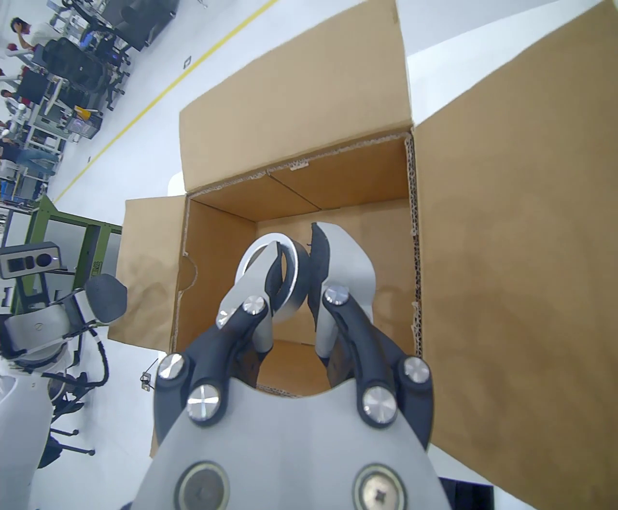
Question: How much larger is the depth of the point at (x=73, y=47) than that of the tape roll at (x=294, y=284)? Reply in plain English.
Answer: 2.478 m farther.

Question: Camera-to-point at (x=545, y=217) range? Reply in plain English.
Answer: It's 0.106 m away.

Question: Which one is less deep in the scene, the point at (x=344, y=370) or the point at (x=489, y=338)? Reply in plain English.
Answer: The point at (x=344, y=370) is closest.

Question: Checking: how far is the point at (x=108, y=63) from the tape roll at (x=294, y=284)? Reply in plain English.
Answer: Somewhere around 4.717 m.

